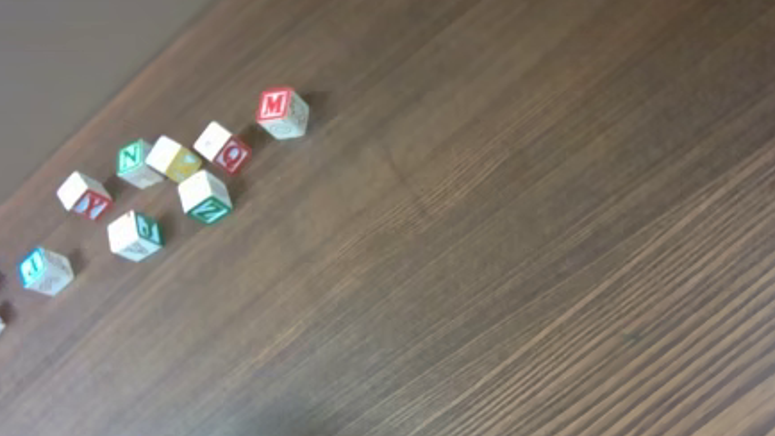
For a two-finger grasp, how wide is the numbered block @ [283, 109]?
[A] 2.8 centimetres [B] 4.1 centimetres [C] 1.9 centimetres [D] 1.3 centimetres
B

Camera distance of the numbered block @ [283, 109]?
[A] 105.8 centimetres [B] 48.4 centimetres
B

